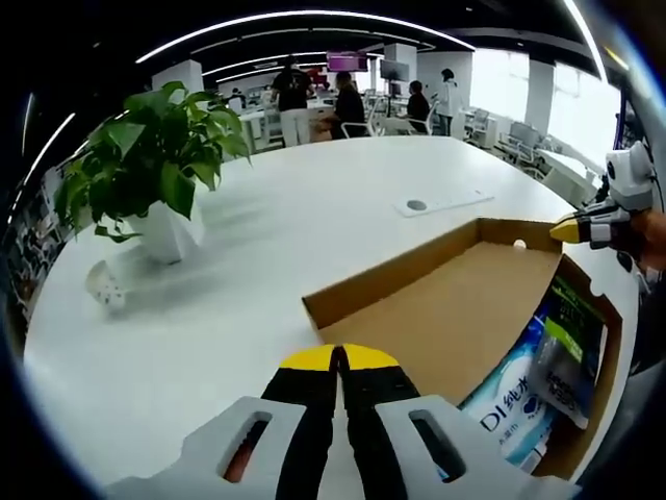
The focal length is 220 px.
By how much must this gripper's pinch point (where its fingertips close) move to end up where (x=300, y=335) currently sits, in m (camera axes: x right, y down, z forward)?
(-0.043, 0.046, 0.103)

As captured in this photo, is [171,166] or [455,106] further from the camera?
[455,106]

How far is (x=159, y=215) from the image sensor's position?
9.83 inches

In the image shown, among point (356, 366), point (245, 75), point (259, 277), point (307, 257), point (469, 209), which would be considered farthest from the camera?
point (245, 75)

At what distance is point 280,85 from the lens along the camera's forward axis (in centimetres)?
192.7

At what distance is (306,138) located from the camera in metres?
2.44

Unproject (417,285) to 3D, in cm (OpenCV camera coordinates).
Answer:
(8.9, 4.4, 24.4)

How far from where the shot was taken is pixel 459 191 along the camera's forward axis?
47.3 centimetres

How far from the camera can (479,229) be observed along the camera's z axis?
0.991 feet

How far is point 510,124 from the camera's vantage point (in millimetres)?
3044

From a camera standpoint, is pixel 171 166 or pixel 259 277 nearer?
pixel 171 166

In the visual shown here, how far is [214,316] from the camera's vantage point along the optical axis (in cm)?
24.4

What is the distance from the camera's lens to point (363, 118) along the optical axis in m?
2.27

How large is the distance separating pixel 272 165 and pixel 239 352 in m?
0.59

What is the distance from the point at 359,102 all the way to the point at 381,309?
2648mm

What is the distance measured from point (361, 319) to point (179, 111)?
0.36 meters

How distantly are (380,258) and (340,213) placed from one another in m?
0.14

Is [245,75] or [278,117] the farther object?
[245,75]

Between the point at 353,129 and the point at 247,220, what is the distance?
2.29 m

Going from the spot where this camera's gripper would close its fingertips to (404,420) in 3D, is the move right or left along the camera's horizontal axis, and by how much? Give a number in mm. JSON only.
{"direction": "right", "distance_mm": 22}

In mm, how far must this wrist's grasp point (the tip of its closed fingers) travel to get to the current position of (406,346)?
68

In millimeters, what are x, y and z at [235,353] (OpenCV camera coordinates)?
(-119, 118, 207)

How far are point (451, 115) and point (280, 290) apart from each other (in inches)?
145.76

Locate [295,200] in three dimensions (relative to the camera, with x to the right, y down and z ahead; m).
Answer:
(-0.098, -0.102, 0.453)

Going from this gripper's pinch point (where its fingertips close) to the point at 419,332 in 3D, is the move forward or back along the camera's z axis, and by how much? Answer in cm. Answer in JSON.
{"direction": "forward", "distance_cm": 4.1}

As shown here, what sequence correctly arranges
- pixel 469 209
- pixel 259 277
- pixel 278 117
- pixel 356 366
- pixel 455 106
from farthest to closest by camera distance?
pixel 455 106
pixel 278 117
pixel 469 209
pixel 259 277
pixel 356 366

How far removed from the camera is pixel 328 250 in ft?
1.08
